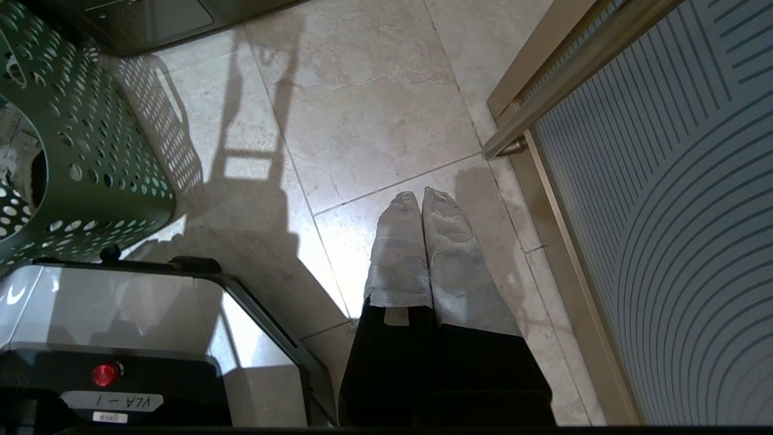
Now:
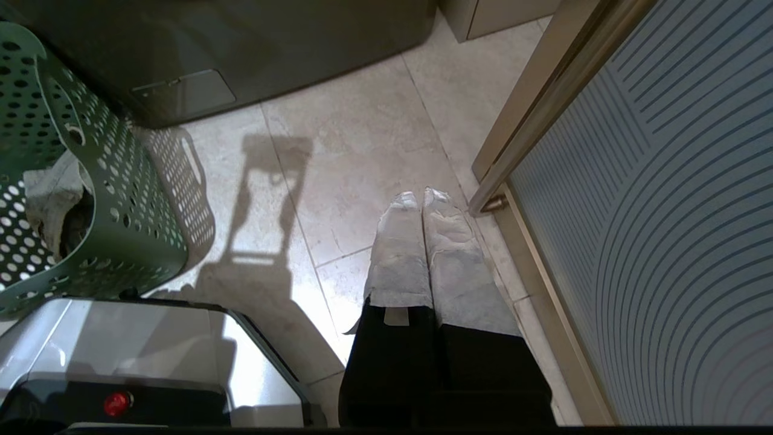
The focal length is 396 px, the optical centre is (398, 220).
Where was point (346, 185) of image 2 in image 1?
[344, 124]
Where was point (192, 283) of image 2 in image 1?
[182, 232]
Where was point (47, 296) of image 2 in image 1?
[12, 264]
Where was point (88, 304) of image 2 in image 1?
[61, 271]
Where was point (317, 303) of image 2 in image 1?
[316, 254]
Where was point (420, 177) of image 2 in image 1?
[428, 113]
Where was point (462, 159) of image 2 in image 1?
[477, 92]
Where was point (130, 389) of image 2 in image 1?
[119, 359]
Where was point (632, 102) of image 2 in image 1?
[715, 37]
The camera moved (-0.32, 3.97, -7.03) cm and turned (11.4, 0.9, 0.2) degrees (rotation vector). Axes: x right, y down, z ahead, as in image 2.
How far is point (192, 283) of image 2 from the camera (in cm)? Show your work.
In image 1: (182, 232)
Lens distortion: small
Without the rotation = (182, 232) rotated by (-11.4, -0.9, -0.2) degrees = (168, 314)
Shift in y = 314 - 283 = 31 px
Pixels from centre = 314 - 220 = 94 px
Depth = (focal length * move down - pixels from centre * move ahead) / shift = (396 * 3.97 - 94 * (-7.03)) / 31 = (1572.12 - (-660.82)) / 31 = 2232.94 / 31 = 72.0 cm
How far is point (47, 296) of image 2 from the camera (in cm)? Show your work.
In image 1: (12, 264)
Lens distortion: too large to triangulate
Depth by eye ≈ 48.3 cm
